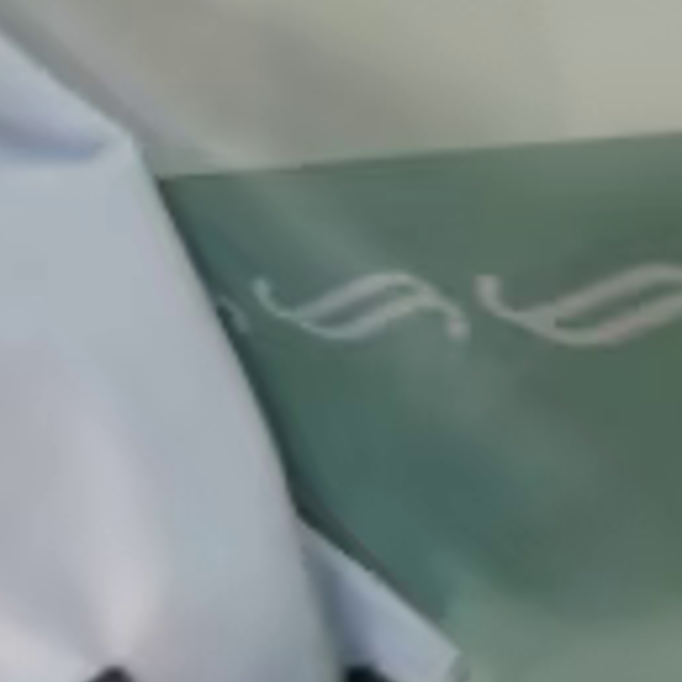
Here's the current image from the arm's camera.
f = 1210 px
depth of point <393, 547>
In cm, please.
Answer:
approx. 17.7 cm
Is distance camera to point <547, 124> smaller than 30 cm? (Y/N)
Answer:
Y
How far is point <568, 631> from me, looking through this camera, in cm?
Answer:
approx. 16.5 cm
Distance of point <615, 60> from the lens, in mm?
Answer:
approx. 138 mm
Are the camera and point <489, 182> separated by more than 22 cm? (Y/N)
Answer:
N
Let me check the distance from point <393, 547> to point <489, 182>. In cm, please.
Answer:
approx. 5.6 cm
